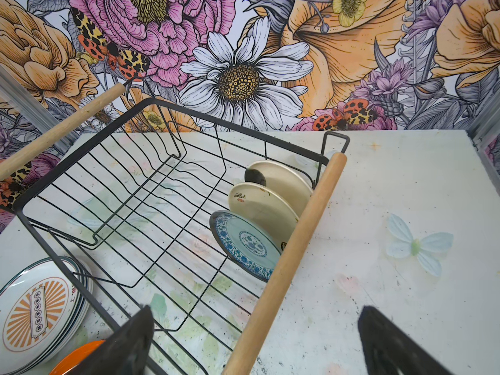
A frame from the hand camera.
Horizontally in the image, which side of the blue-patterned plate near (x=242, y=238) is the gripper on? right
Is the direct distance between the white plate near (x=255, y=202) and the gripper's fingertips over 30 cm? no
